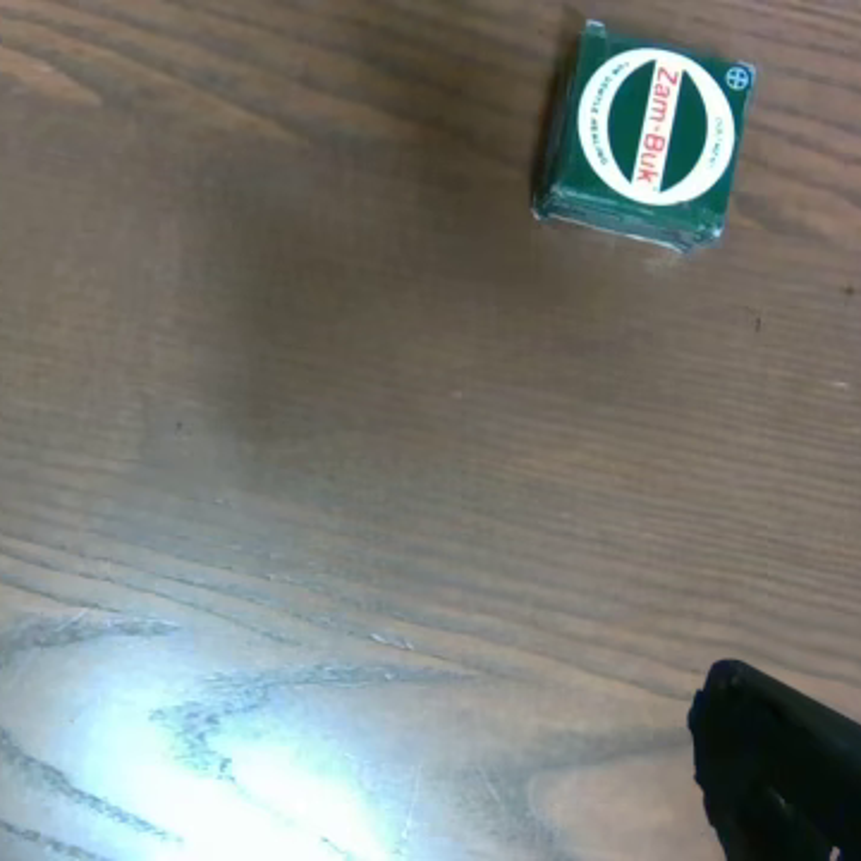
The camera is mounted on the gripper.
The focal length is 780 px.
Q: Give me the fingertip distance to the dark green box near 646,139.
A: Around 0.246 metres to the dark green box near 646,139.
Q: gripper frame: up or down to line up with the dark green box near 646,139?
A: In the end effector's frame, the vertical direction toward the dark green box near 646,139 is up.
